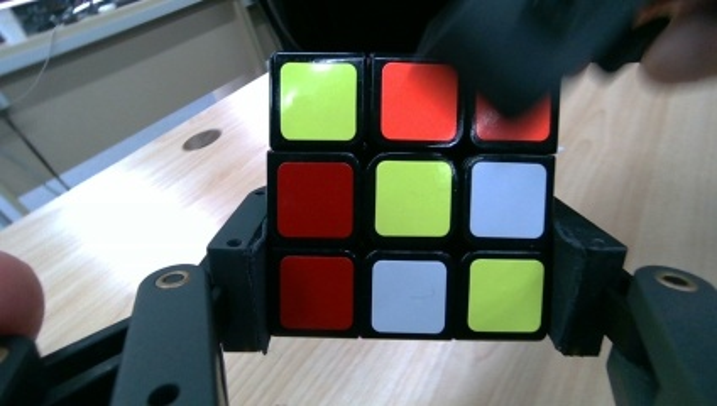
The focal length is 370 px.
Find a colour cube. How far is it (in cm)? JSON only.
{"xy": [410, 181], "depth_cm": 7.8}
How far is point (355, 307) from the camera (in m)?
0.080
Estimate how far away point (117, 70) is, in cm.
136.5
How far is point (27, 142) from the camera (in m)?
1.203
